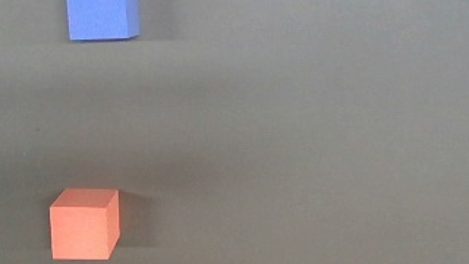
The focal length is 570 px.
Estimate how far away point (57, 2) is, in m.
0.628
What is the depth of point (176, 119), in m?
0.653
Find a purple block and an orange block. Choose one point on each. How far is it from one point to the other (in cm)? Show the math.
Purple block: at (103, 9), depth ≈ 57.1 cm
Orange block: at (84, 223), depth ≈ 61.3 cm
Gap in the image plane ≈ 22.7 cm
Depth gap = 61.3 − 57.1 = 4.2 cm
Total distance = √(gap in the image plane² + depth gap²) = √(22.7² + 4.2²) = 23.1 cm
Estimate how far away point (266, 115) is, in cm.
65.1
